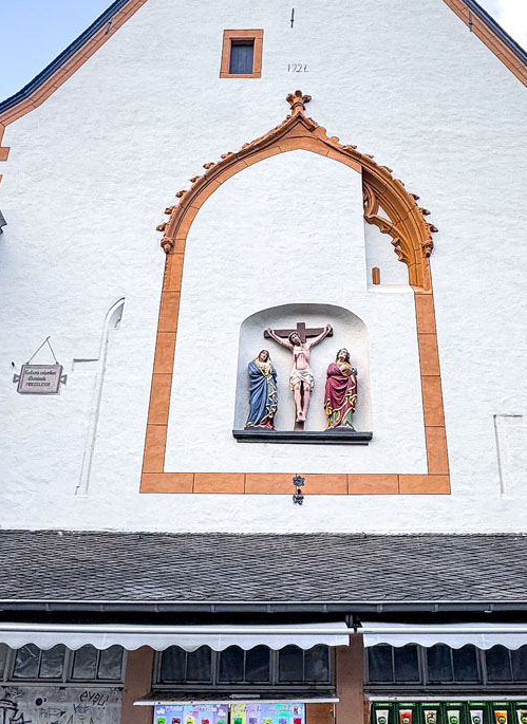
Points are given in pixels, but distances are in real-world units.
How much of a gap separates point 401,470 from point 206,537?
2.23 metres

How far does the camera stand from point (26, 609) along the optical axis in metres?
5.57

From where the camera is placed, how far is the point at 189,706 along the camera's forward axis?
6281 millimetres

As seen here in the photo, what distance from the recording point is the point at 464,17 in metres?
10.8

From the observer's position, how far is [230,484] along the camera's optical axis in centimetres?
775

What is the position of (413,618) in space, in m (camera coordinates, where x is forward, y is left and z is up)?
(5.44, -1.17, -2.00)

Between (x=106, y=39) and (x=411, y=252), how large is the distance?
5742 millimetres

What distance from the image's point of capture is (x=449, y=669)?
6645 mm

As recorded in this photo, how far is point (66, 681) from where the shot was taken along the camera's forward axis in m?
6.72

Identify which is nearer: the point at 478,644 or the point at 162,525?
the point at 478,644

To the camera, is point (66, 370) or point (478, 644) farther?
point (66, 370)

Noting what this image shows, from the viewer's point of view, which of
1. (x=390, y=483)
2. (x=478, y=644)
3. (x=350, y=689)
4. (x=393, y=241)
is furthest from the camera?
(x=393, y=241)

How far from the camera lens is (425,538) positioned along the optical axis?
7269 mm

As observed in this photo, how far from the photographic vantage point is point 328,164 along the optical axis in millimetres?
9682

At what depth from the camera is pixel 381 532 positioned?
24.4ft

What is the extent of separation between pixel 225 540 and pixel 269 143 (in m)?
5.47

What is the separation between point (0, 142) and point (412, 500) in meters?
7.42

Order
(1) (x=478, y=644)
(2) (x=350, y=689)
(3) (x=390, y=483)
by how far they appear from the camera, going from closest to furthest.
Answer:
(1) (x=478, y=644) < (2) (x=350, y=689) < (3) (x=390, y=483)

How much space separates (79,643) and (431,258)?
240 inches

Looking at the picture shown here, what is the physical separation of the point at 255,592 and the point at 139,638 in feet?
3.07

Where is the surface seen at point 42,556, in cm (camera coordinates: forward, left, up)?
(679, 207, -183)

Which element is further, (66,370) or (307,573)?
(66,370)

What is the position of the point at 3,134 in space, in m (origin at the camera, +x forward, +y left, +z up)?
(10.30, 3.60, 3.15)
